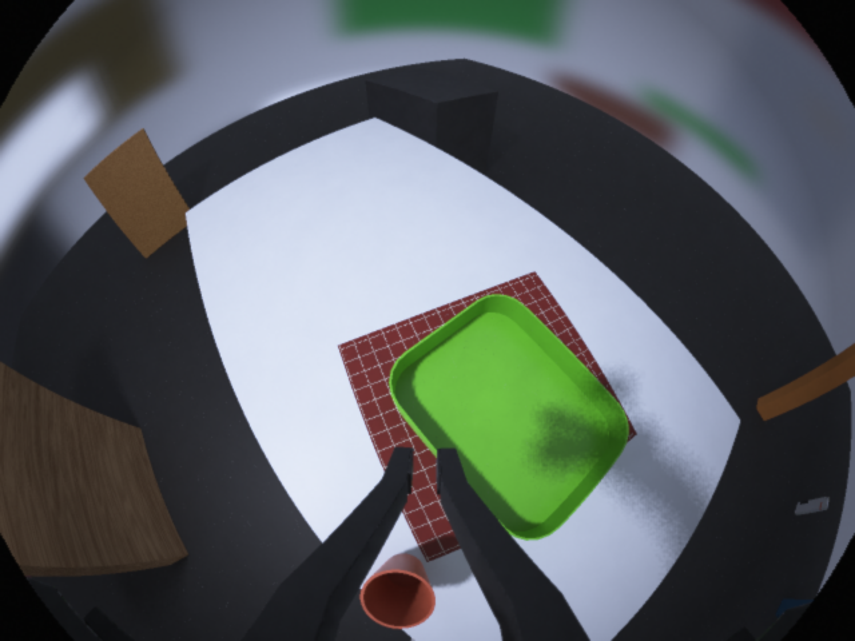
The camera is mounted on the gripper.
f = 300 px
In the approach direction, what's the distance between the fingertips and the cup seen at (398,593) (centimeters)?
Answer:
approx. 10.0 cm
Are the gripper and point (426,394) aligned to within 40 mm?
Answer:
nope
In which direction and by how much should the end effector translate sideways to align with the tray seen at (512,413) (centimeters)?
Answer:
right by 11.0 cm
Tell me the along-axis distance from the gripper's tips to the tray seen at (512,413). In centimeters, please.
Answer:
approx. 25.0 cm
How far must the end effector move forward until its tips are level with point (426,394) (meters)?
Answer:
approx. 0.264 m
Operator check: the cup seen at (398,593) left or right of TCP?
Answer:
left
